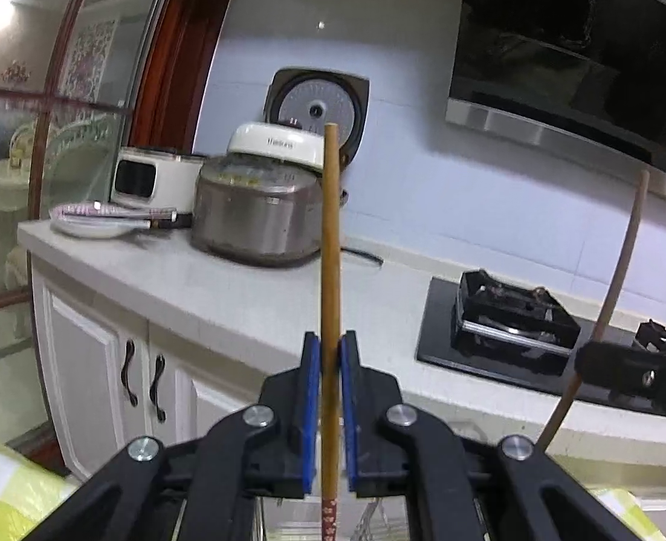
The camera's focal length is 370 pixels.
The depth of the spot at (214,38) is 0.958 m.
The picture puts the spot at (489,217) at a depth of 0.856 m.
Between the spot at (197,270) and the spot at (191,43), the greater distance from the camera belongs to the spot at (191,43).
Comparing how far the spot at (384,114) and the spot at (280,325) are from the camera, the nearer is the spot at (280,325).
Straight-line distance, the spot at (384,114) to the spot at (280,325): 0.657 m.
